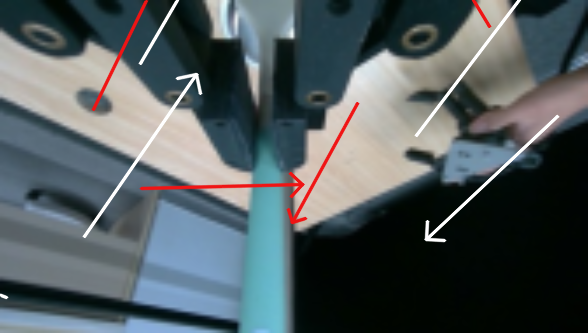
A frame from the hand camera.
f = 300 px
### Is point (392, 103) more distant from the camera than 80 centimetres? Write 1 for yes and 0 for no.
0

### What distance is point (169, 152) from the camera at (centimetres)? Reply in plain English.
I'd say 55.5 centimetres.

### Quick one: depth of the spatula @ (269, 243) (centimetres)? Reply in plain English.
Close to 8.4 centimetres.

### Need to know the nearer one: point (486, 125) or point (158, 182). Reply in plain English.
Point (486, 125) is in front.

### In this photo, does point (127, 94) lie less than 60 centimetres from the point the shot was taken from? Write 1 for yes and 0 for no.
1

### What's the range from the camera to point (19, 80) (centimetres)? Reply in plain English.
Looks like 42.3 centimetres.

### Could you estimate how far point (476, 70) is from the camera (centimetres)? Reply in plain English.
About 43.9 centimetres from the camera.

